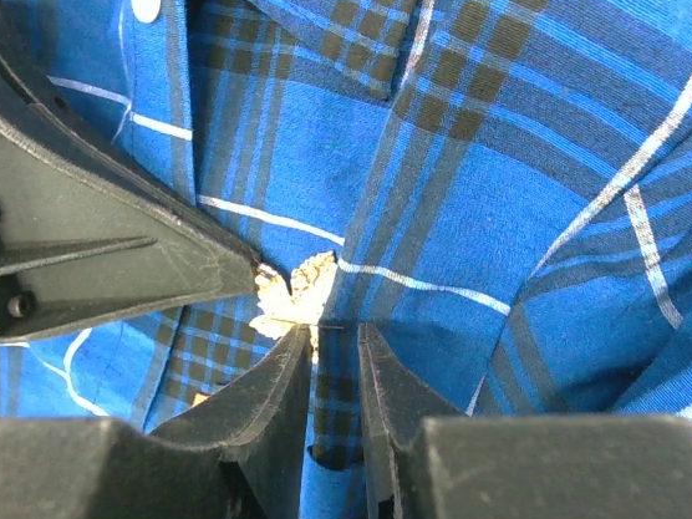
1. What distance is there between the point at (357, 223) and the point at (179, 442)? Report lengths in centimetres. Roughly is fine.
Roughly 8 cm.
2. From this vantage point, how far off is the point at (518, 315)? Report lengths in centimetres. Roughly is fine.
I'd say 14 cm.
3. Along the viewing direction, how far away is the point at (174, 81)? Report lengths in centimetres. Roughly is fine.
15 cm, roughly.
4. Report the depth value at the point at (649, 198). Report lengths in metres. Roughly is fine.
It's 0.11 m away.
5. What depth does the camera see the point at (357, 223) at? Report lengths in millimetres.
The camera is 134 mm from the point at (357, 223).
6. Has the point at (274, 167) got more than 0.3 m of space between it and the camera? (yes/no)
No
